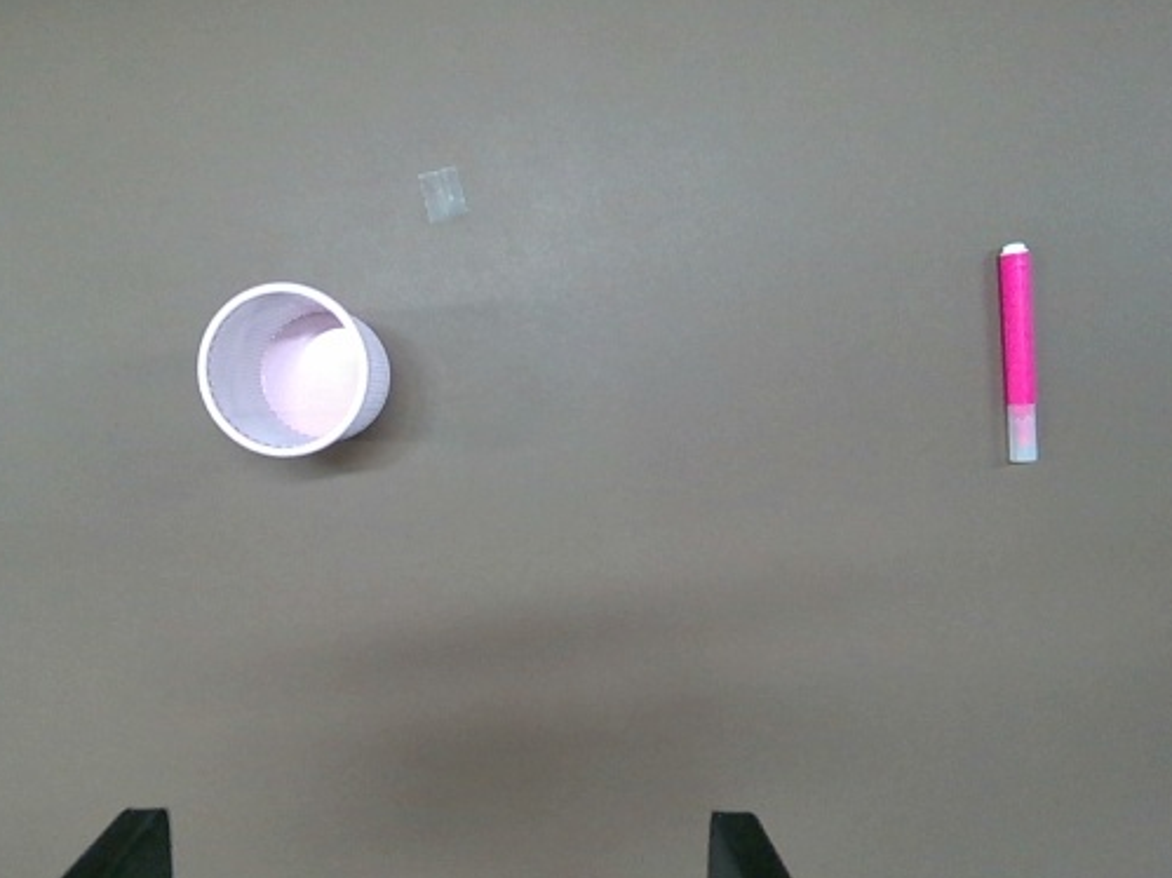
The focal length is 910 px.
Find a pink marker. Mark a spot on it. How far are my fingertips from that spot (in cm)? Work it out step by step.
Where the fingertips would meet: pixel (443, 833), depth ≈ 16.4 cm
Pink marker: pixel (1018, 315), depth ≈ 53.9 cm
Ahead = object depth − fingertip depth = 53.9 − 16.4 = 37.5 cm
Right of the fingertips ≈ 31.9 cm
Down from the fingertips ≈ -16.6 cm
Distance = √(ahead² + right² + down²) = √(37.5² + 31.9² + (-16.6)²) = 52.0 cm
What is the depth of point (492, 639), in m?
0.583
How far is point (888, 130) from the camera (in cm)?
54.1
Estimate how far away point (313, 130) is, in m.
0.553
